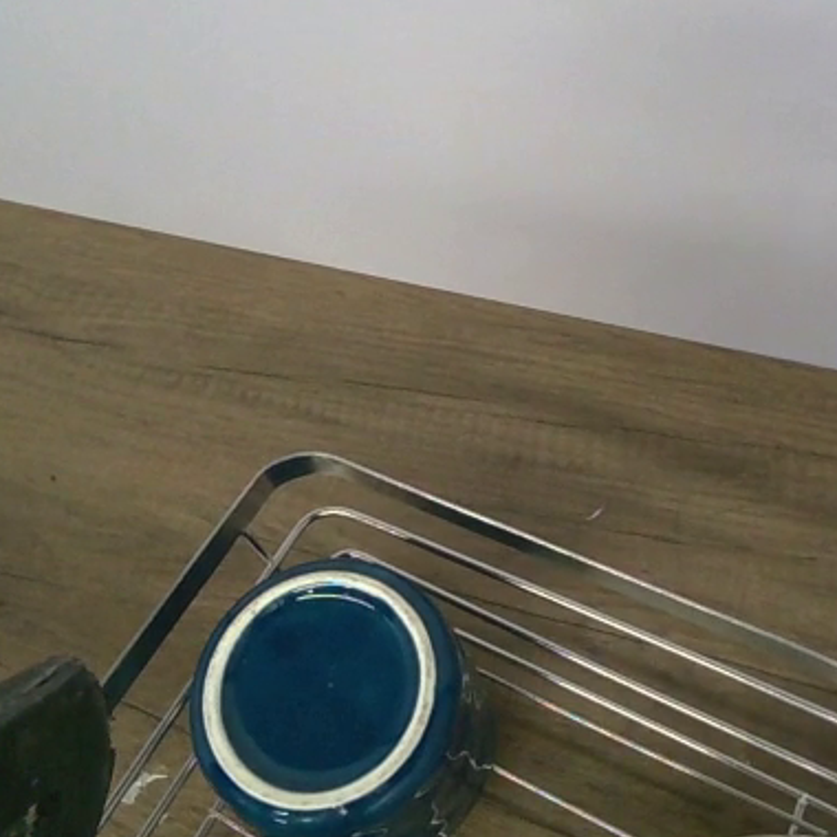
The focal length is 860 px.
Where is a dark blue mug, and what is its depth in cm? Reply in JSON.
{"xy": [340, 712], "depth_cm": 25.1}
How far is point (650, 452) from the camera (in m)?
0.424
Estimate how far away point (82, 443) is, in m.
0.446
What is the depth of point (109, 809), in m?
0.342
